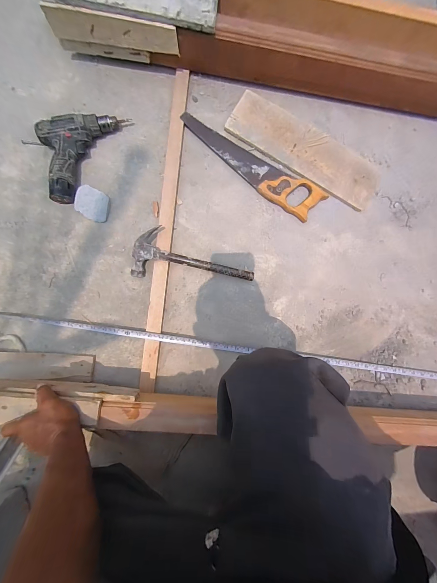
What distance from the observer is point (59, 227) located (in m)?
0.605

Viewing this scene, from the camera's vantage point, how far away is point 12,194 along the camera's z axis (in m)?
0.594

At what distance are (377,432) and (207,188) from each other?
2.169 feet

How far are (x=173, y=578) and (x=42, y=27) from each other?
1.186m

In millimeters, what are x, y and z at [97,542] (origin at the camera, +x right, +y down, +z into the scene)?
(-138, 284, 287)

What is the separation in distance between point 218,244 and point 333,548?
55.0 cm

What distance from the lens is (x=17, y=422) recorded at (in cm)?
41.9

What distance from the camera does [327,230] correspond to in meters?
0.666

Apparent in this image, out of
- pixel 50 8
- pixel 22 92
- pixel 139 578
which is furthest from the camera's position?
pixel 22 92

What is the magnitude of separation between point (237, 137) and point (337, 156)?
276 millimetres

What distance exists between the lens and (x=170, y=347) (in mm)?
596

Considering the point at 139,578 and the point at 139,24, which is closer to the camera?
the point at 139,578

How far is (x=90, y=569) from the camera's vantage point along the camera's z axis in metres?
0.262

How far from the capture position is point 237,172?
0.652m

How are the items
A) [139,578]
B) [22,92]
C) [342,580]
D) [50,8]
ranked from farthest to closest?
[22,92], [50,8], [139,578], [342,580]

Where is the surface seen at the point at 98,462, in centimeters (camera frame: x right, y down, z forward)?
(-26.0, 36.8, 54.6)

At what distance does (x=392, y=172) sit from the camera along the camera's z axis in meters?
0.715

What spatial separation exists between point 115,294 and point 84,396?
0.759 feet

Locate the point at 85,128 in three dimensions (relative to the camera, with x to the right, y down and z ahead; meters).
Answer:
(-0.310, -0.382, 0.592)

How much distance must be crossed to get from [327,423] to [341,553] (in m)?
0.120

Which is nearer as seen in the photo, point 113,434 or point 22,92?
point 113,434

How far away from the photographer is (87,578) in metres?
0.254
